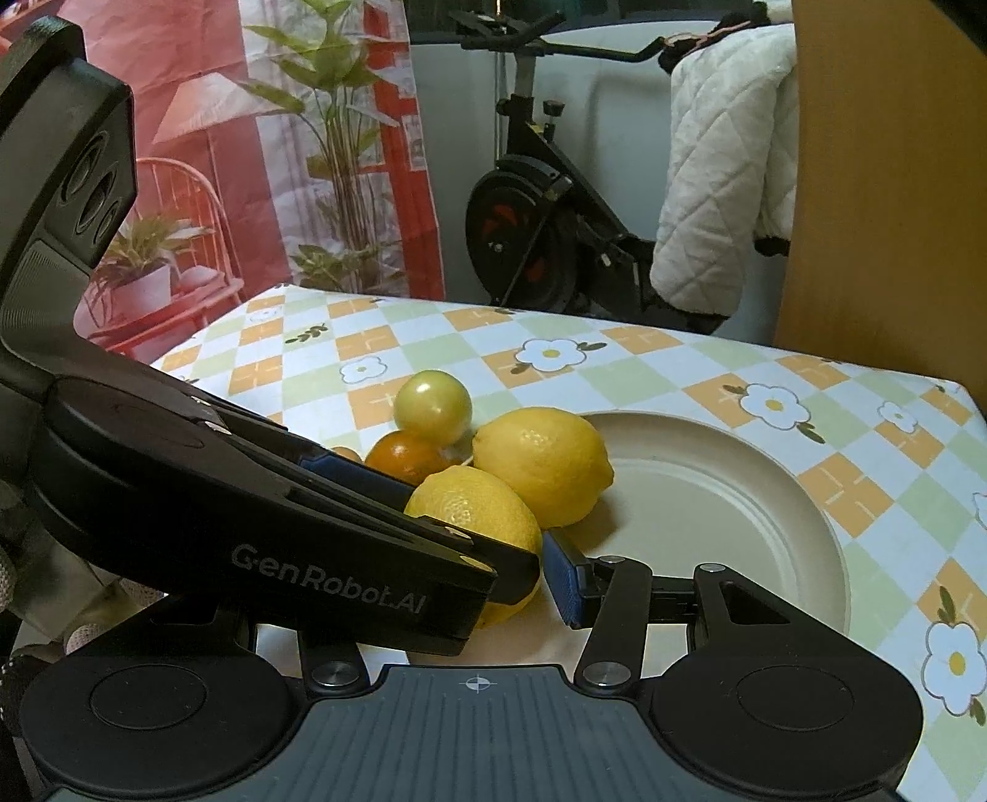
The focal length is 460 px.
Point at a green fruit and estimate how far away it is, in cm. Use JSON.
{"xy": [433, 408], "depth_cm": 25.6}
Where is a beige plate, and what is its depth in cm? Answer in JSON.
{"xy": [694, 494], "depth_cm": 21.4}
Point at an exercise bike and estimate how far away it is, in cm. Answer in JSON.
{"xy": [546, 243], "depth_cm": 111.8}
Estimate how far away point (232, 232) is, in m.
0.799
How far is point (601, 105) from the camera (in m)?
1.046
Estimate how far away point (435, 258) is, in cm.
111.2
